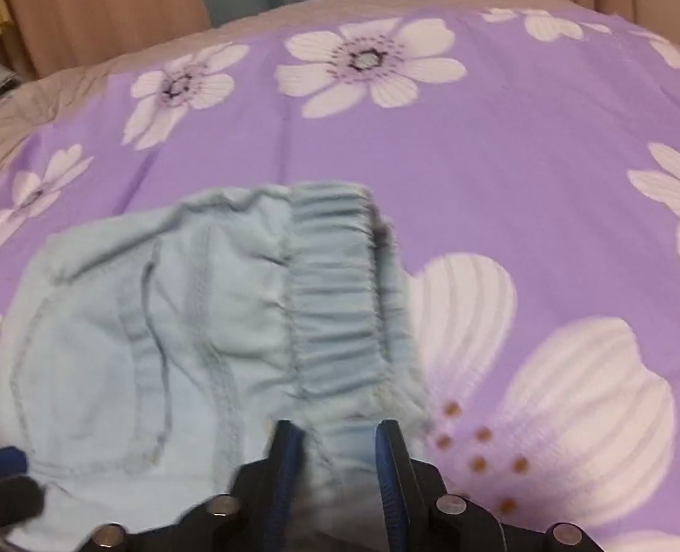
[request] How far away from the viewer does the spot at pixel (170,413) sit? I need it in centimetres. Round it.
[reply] 13 cm
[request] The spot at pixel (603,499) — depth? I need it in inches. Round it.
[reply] 4 in
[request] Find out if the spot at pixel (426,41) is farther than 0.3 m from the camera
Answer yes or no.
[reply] yes
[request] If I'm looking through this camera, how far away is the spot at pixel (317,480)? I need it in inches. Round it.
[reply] 4 in
